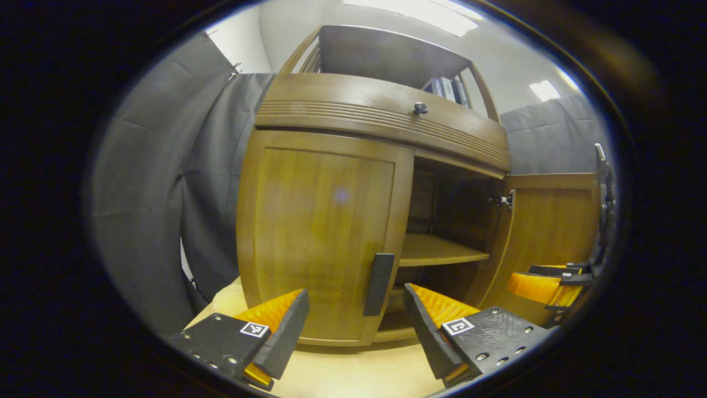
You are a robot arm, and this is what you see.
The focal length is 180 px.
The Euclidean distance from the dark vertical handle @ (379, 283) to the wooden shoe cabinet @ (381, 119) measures 316 mm.
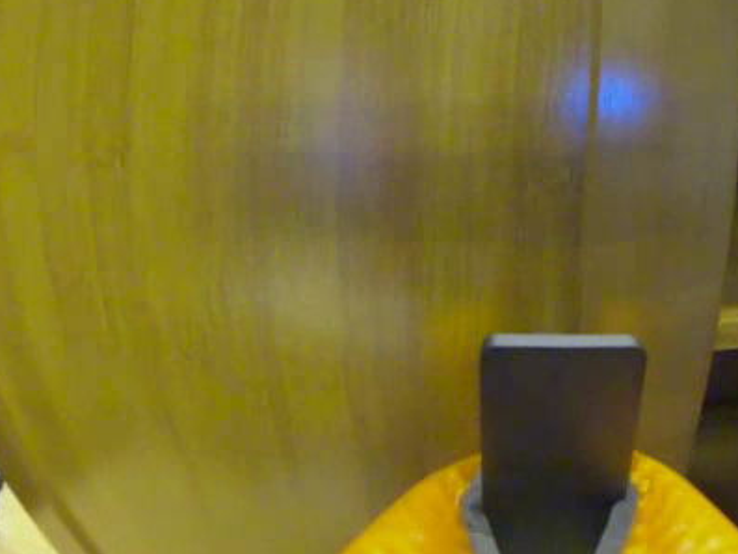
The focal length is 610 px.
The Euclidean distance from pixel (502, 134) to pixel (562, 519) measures 101 mm.
